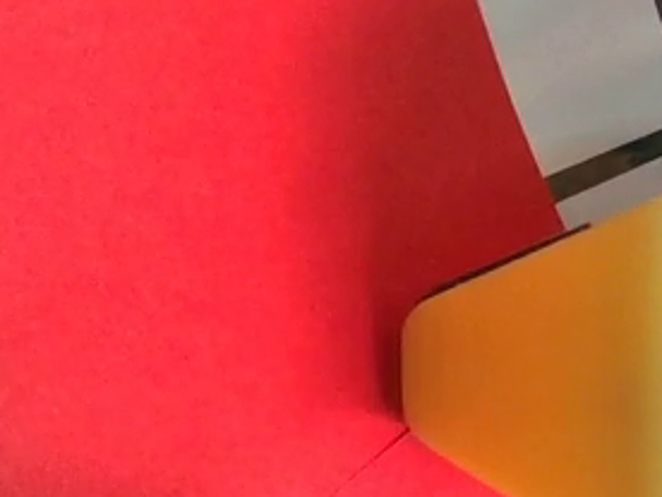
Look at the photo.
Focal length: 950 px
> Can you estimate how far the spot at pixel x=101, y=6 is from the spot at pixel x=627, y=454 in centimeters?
6.6
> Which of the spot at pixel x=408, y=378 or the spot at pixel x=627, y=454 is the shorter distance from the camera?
spot at pixel x=627, y=454
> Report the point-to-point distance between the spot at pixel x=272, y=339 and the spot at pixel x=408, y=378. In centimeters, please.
1.6
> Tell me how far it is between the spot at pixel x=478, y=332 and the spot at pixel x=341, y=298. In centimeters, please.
1.9
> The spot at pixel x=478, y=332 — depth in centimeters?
9.6
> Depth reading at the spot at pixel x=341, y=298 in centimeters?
11.0
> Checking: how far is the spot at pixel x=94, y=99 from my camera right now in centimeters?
9.5
